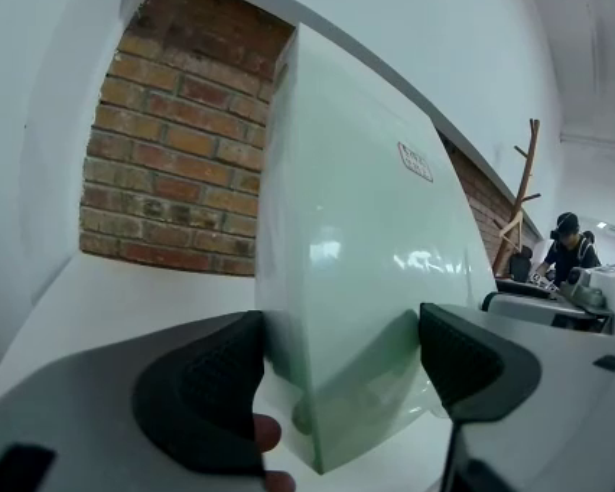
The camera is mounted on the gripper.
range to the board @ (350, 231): 10 cm
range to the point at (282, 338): 9 cm
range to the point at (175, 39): 32 cm
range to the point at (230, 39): 36 cm
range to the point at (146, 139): 39 cm
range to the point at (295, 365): 8 cm
